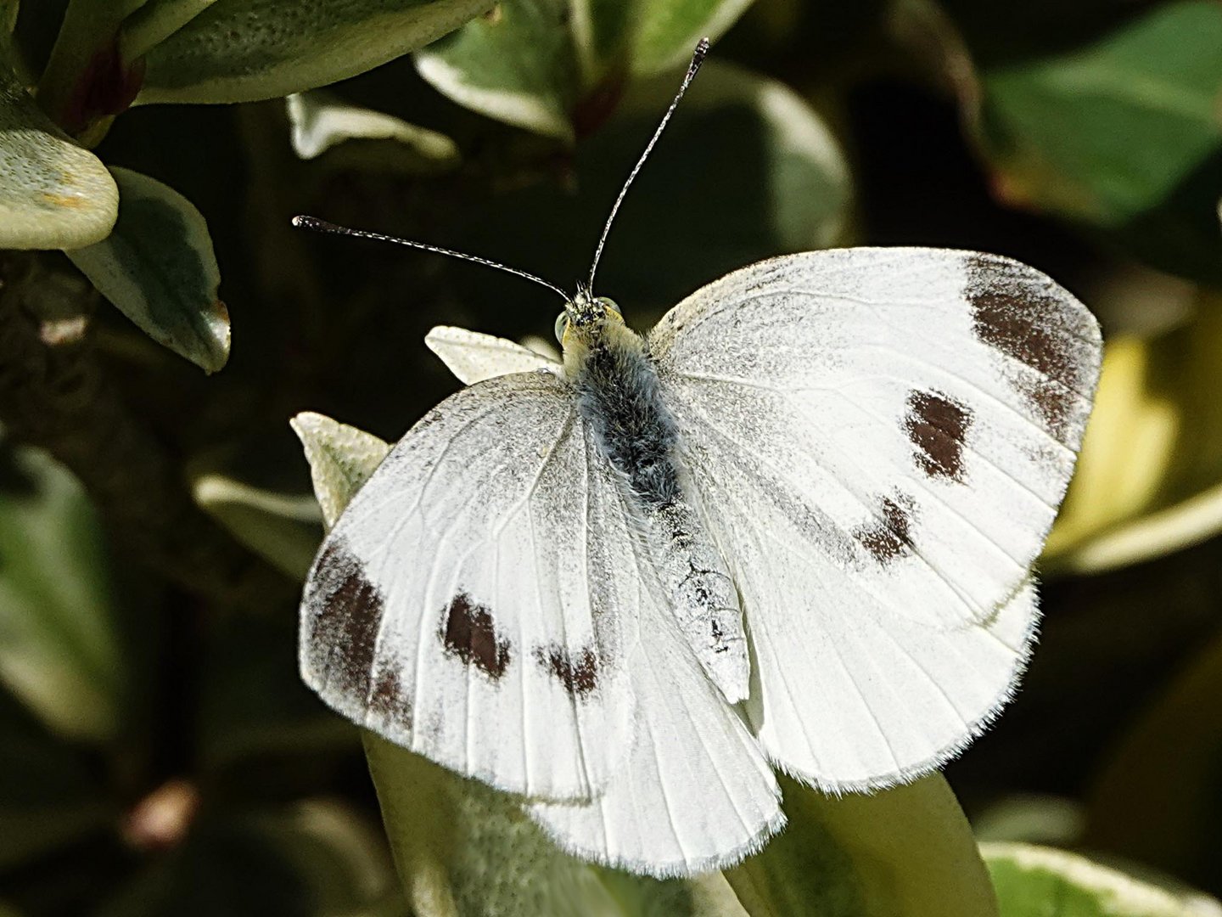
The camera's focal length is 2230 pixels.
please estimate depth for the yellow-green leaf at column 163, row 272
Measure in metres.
Around 0.120m.
